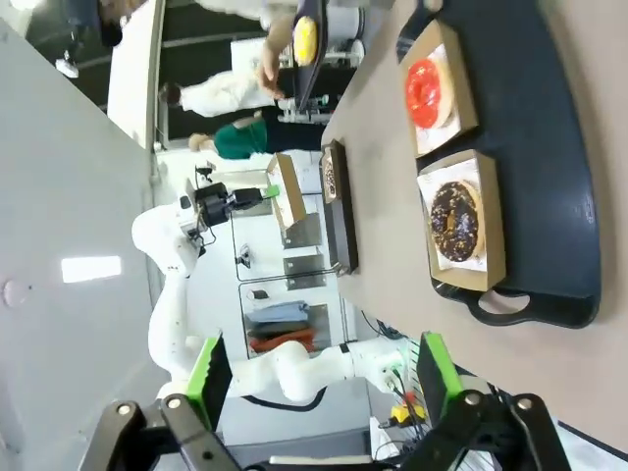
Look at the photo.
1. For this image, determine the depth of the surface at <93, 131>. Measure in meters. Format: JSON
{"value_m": 2.66}
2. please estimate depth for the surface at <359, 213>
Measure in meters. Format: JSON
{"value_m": 0.89}
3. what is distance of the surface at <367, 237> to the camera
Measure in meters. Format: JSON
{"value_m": 0.84}
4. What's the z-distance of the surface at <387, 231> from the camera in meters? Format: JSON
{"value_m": 0.71}
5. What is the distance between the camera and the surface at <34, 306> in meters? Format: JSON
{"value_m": 1.66}
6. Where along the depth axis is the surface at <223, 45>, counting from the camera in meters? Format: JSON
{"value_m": 4.02}
